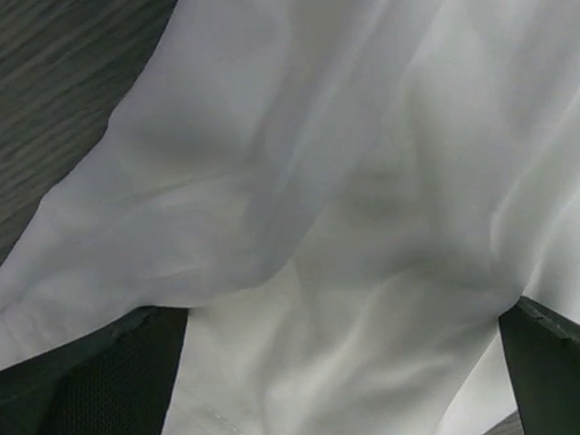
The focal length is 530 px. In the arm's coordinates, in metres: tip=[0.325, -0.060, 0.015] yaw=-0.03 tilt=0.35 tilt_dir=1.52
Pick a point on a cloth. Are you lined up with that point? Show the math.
Cloth: pixel (399, 125)
Where the gripper would land: (348, 302)
Gap right in the picture ≈ 0.011 m
Gap up in the picture ≈ 0.053 m
Picture right, in the arm's axes = (cos(yaw), sin(yaw)) = (cos(-0.03), sin(-0.03)) = (1.000, -0.030)
Picture up, in the arm's axes = (-sin(yaw), cos(yaw)) = (0.030, 1.000)
Move = gap right × picture right + gap up × picture up = 0.011 × (1.000, -0.030) + 0.053 × (0.030, 1.000) = (0.013, 0.053) m
Target = tip + move = (0.325, -0.060) + (0.013, 0.053) = (0.338, -0.007) m
Length of the move = √(0.013² + 0.053²) = 0.055 m
Lined up (within 0.02 m)? 0.055 ≥ 0.02, so no
